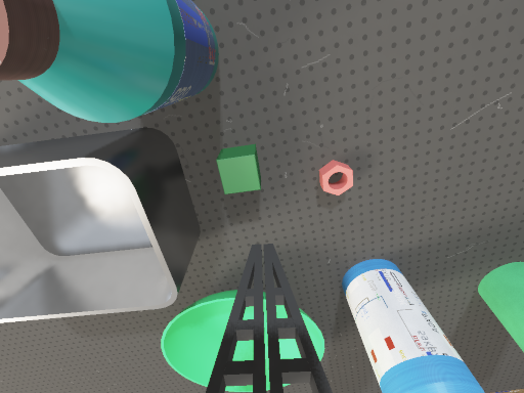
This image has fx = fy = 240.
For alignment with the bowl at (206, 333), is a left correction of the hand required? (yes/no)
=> yes
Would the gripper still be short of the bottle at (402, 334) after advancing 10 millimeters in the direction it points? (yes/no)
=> yes
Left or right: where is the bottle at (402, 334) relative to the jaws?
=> right
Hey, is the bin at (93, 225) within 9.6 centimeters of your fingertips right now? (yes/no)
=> no
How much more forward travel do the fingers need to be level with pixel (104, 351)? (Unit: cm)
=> 11.8 centimeters
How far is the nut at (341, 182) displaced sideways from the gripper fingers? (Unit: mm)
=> right 74 millimeters
